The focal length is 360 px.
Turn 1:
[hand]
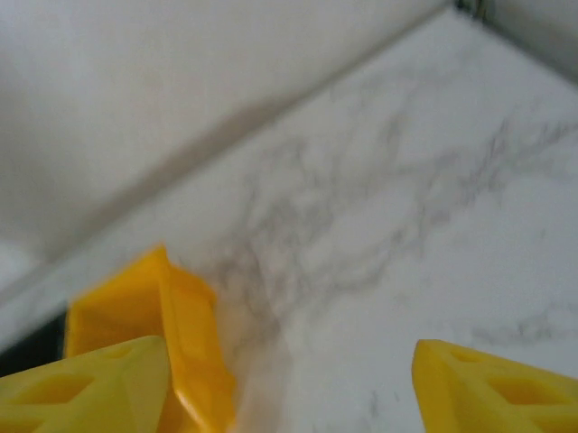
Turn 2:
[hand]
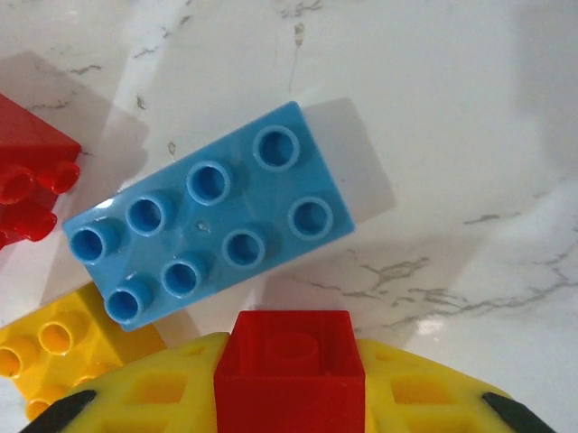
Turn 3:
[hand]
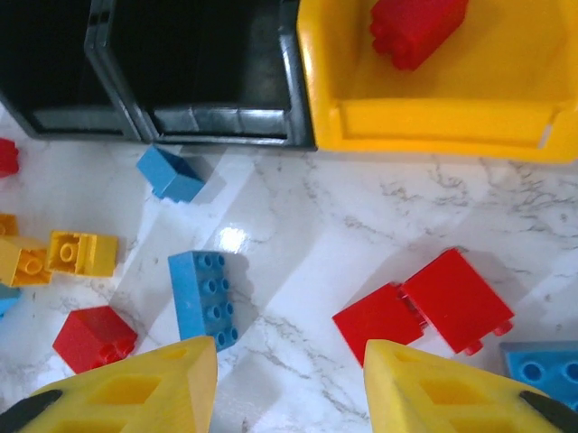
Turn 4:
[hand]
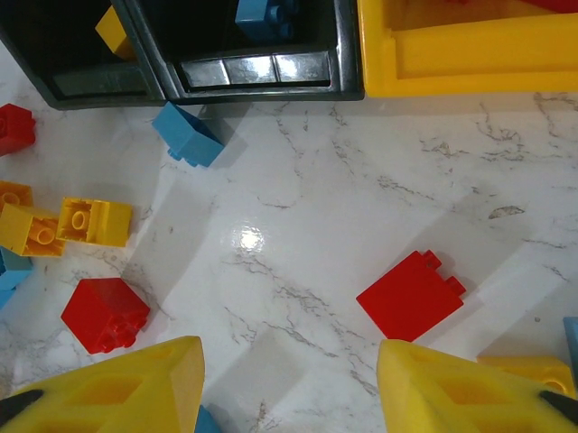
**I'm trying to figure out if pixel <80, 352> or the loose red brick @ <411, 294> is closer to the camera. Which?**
the loose red brick @ <411, 294>

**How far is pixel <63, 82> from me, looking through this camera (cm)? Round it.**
25 cm

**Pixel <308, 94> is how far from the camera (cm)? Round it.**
18 cm

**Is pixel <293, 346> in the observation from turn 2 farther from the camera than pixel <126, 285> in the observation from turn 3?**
no

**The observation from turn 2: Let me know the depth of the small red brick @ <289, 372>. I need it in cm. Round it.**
7 cm

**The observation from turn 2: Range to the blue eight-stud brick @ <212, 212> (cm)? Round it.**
8 cm

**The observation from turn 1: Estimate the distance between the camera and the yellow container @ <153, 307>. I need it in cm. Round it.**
37 cm

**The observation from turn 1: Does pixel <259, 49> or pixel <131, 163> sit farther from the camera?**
pixel <131, 163>

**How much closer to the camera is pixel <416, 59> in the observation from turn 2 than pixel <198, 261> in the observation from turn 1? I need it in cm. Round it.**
32 cm

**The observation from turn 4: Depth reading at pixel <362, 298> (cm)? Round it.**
18 cm

